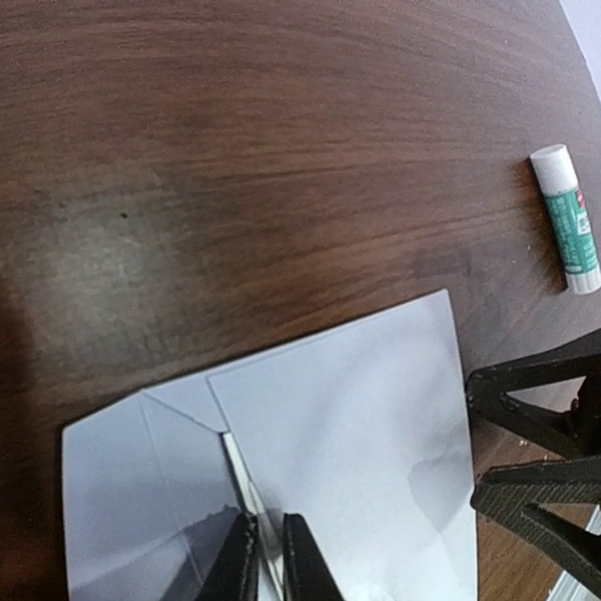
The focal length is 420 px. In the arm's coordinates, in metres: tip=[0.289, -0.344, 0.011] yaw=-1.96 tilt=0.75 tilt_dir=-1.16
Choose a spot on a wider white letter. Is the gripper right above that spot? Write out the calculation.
Wider white letter: pixel (357, 438)
Spot straight below the gripper: (270, 531)
Offset right in the image ≈ 0.030 m
Offset up in the image ≈ 0.020 m
Image right, in the arm's axes = (cos(yaw), sin(yaw)) = (cos(-1.96), sin(-1.96)) = (-0.379, -0.925)
Image up, in the arm's axes = (-sin(yaw), cos(yaw)) = (0.925, -0.379)
Move = offset right * image right + offset up * image up = 0.030 * (-0.379, -0.925) + 0.020 * (0.925, -0.379) = (0.007, -0.035) m
Target = tip + move = (0.289, -0.344) + (0.007, -0.035) = (0.296, -0.379) m
Distance to move = sqrt(0.007^2 + (-0.035)^2) = 0.036 m
Lined up (within 0.02 m)? 0.036 >= 0.02, so no
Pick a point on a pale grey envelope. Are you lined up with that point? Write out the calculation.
Pale grey envelope: pixel (138, 501)
Spot straight below the gripper: (270, 531)
Offset right in the image ≈ -0.031 m
Offset up in the image ≈ 0.013 m
Image right, in the arm's axes = (cos(yaw), sin(yaw)) = (cos(-1.96), sin(-1.96)) = (-0.379, -0.925)
Image up, in the arm's axes = (-sin(yaw), cos(yaw)) = (0.925, -0.379)
Move = offset right * image right + offset up * image up = -0.031 * (-0.379, -0.925) + 0.013 * (0.925, -0.379) = (0.024, 0.024) m
Target = tip + move = (0.289, -0.344) + (0.024, 0.024) = (0.313, -0.320) m
Distance to move = sqrt(0.024^2 + 0.024^2) = 0.034 m
Lined up (within 0.02 m)? 0.034 >= 0.02, so no
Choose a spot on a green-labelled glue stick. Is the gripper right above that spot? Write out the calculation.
Green-labelled glue stick: pixel (567, 219)
Spot straight below the gripper: (270, 531)
Offset right in the image ≈ 0.191 m
Offset up in the image ≈ 0.115 m
Image right, in the arm's axes = (cos(yaw), sin(yaw)) = (cos(-1.96), sin(-1.96)) = (-0.379, -0.925)
Image up, in the arm's axes = (-sin(yaw), cos(yaw)) = (0.925, -0.379)
Move = offset right * image right + offset up * image up = 0.191 * (-0.379, -0.925) + 0.115 * (0.925, -0.379) = (0.034, -0.220) m
Target = tip + move = (0.289, -0.344) + (0.034, -0.220) = (0.323, -0.564) m
Distance to move = sqrt(0.034^2 + (-0.220)^2) = 0.223 m
Lined up (within 0.02 m)? 0.223 >= 0.02, so no
